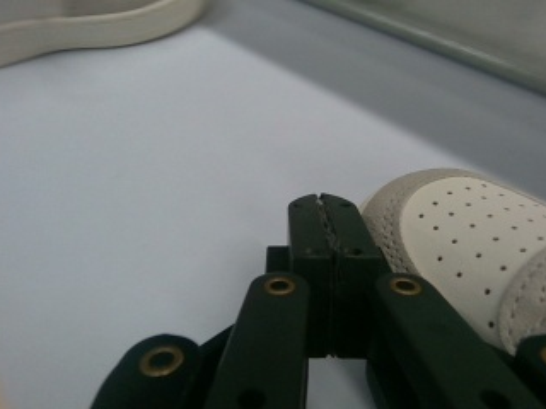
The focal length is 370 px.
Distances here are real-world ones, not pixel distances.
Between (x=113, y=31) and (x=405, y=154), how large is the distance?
0.587ft

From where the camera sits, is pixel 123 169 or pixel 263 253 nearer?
pixel 263 253

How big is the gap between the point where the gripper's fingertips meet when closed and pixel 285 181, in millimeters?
46

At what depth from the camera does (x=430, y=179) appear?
119mm

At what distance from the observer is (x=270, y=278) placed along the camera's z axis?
74mm

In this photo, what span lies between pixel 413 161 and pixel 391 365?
0.111m

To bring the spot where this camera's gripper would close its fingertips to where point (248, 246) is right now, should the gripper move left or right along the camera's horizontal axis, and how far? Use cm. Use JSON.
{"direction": "left", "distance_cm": 2.2}

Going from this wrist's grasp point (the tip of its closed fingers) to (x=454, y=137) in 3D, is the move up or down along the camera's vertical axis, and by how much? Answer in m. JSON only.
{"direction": "up", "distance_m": 0.036}

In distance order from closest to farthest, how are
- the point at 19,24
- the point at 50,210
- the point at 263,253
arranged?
the point at 263,253
the point at 50,210
the point at 19,24

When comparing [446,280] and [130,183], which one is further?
[130,183]

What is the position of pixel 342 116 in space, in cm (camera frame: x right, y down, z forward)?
(3.3, -4.2, 17.5)

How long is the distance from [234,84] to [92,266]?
114 millimetres

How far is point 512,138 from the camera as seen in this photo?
0.517ft

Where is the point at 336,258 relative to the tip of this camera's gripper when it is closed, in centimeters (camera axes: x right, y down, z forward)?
(0.0, 0.5, -3.5)

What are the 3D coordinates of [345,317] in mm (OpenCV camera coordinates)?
(15, 23, 76)

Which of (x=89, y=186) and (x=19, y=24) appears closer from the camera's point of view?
(x=89, y=186)

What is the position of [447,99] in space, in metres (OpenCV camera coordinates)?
(0.085, -0.051, 0.176)

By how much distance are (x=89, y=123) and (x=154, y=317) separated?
0.112m

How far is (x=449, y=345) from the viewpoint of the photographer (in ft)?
0.176

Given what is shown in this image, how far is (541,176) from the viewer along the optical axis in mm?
145

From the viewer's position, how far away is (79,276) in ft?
0.444

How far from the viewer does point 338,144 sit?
0.164 metres

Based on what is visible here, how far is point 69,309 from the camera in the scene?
128 millimetres

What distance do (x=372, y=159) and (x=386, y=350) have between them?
0.106 meters

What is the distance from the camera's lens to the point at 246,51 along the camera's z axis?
21.3 centimetres

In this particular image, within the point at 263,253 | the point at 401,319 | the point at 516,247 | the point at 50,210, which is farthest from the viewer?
the point at 50,210

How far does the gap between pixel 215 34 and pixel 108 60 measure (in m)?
0.064
